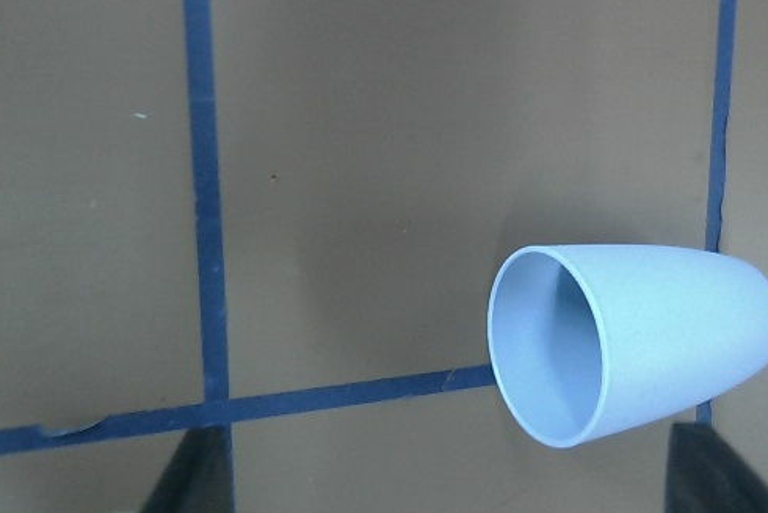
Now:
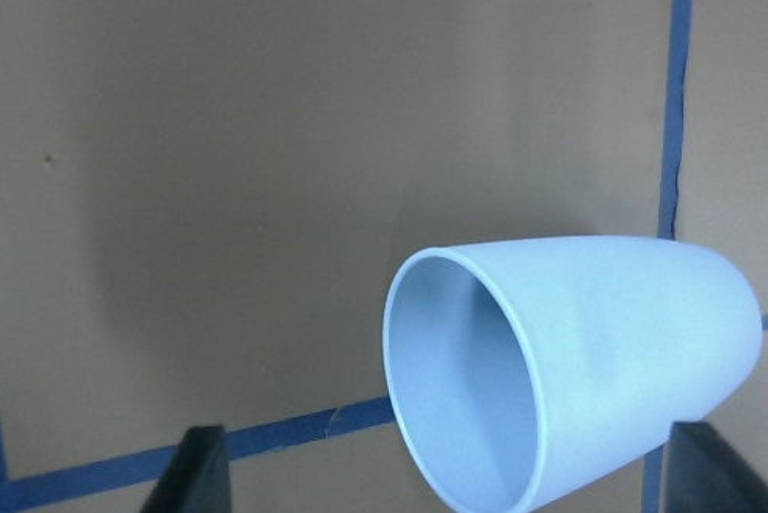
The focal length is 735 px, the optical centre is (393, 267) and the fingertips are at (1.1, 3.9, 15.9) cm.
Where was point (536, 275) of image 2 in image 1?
[609, 269]
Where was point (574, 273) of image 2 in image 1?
[637, 271]
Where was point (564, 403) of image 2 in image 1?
[622, 364]
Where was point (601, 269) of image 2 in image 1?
[658, 269]
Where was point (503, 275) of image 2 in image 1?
[584, 267]
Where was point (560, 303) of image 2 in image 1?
[625, 291]
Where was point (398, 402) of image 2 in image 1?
[500, 364]
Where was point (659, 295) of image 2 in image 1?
[701, 292]
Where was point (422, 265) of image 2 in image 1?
[522, 259]
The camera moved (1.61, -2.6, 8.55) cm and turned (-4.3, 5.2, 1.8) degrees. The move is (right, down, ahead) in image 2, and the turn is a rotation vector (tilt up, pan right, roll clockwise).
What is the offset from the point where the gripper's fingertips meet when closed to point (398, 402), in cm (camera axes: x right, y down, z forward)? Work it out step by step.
In image 1: (500, 364)
Lens distortion: small
Corrected for the turn = (500, 364) rotated by (4.3, -5.2, -1.8) degrees = (434, 305)
Parallax in y = 305 − 402 = -97 px
Pixels from centre = 305 − 267 = 38 px
Depth = (focal length × move down − pixels from centre × move ahead) / parallax = (735 × (-2.6) − 38 × 8.55) / (-97) = (-1911 − 324.9) / (-97) = -2235.9 / (-97) = 23.1 cm
Right of the camera = (x − centre x) × depth / focal length = (398 − 393) × 23.1 / 735 = 0.2 cm
Down from the camera = (y − centre y) × depth / focal length = (402 − 267) × 23.1 / 735 = 4.2 cm
Offset = (right, down, depth) − fingertips = (0.2, 4.2, 23.1) − (1.1, 3.9, 15.9) = (-0.9, 0.3, 7.2) cm
Between the fingers? no
